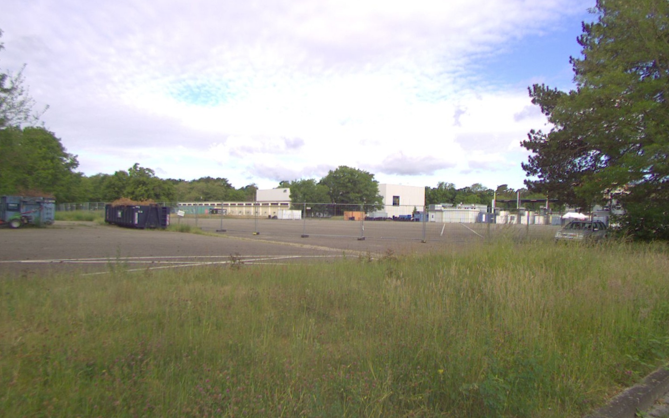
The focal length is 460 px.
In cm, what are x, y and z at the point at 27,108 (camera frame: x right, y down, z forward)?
(-1761, -553, 2632)

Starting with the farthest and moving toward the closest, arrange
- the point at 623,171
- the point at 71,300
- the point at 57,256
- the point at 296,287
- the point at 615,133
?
the point at 615,133 → the point at 623,171 → the point at 57,256 → the point at 296,287 → the point at 71,300

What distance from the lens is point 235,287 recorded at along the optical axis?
5.56 metres

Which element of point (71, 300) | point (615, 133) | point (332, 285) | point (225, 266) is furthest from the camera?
point (615, 133)

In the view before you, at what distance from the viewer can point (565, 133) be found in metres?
25.5

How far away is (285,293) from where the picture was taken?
6.22 meters

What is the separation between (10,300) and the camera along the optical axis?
16.1 feet

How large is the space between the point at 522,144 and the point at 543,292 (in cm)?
2757

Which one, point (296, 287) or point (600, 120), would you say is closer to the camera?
point (296, 287)

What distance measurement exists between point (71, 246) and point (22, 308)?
391 inches

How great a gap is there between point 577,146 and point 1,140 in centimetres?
3315

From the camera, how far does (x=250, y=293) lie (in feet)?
19.8

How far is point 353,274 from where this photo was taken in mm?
7866

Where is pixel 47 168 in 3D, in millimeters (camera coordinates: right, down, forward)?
(-42095, -5637, 67104)

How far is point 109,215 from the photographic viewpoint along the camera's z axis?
34351mm

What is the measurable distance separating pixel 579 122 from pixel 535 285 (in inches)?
909

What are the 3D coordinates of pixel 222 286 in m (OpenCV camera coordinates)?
(-1.57, 1.05, 6.40)

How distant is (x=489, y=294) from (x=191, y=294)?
12.4ft

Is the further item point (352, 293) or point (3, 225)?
point (3, 225)

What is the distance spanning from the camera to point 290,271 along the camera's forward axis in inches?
283

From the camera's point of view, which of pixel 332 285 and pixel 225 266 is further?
pixel 225 266

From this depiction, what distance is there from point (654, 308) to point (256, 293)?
527 centimetres

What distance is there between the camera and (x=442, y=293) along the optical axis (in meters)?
6.22
